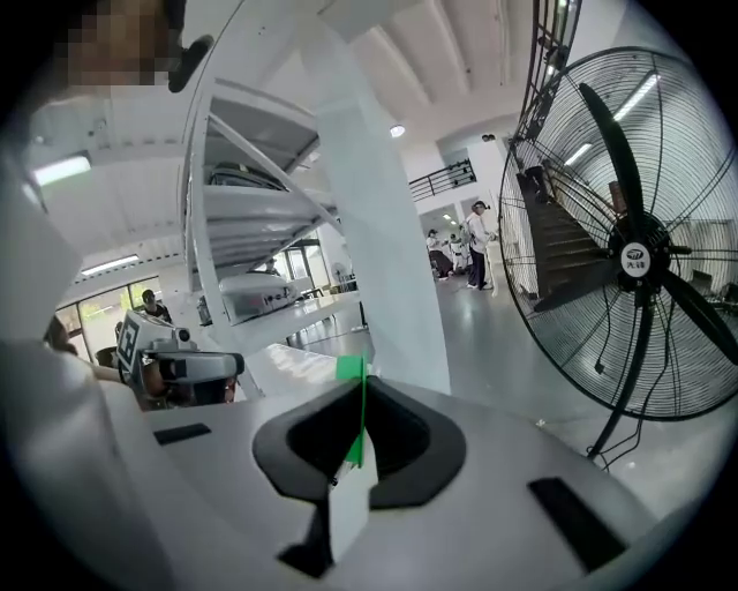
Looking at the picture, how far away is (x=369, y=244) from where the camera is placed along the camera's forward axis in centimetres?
56.4

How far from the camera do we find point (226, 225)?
56.0cm

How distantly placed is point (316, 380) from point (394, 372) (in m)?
0.490

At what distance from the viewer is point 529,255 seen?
5.115 feet

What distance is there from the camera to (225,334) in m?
0.304

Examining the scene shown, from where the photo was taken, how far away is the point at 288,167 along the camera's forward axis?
85.6cm

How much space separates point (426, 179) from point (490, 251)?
381.7 cm

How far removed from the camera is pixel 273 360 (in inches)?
48.20

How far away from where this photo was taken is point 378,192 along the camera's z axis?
506mm

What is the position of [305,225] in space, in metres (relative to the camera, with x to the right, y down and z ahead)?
(-0.361, -0.363, 0.901)

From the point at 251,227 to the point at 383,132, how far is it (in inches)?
27.16

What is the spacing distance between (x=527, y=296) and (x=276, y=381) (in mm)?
2785

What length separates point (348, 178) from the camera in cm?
54.1

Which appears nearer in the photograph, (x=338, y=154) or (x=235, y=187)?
(x=235, y=187)

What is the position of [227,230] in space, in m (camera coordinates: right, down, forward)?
(-0.614, -0.262, 0.604)

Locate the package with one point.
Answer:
(349,486)

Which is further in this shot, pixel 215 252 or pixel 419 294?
pixel 215 252
